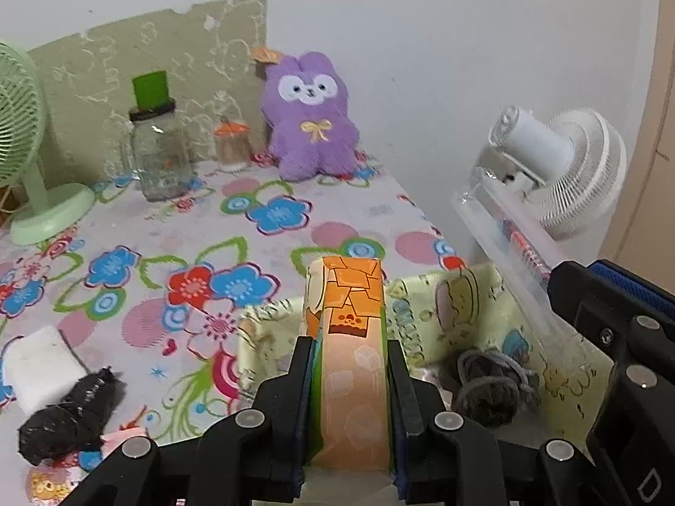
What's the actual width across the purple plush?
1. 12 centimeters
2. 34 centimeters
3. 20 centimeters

1. 12 centimeters

